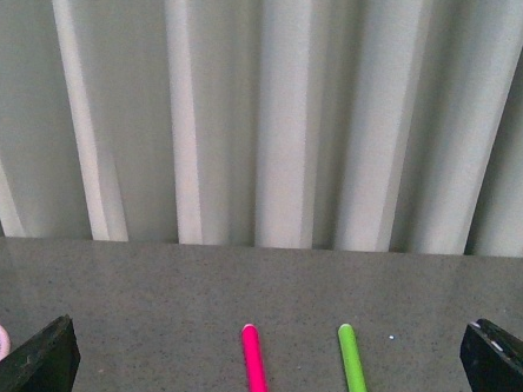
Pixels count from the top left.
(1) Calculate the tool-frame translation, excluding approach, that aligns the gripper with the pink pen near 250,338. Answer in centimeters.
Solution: Go 1.8 centimeters right and 26.3 centimeters down.
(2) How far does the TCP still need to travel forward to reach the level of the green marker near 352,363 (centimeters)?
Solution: That'd be 24.1 centimeters.
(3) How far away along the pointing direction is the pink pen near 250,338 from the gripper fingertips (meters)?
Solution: Around 0.277 meters to go.
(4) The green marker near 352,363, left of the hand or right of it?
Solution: For the green marker near 352,363, it's right.
